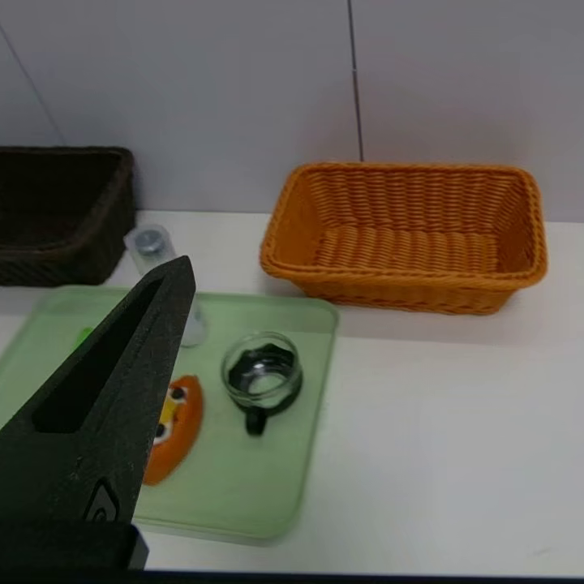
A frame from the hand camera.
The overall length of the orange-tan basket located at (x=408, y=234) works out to 11.5 inches.
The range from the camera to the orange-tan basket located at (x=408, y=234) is 26.5 inches.
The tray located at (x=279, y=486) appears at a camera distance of 18.5 inches.
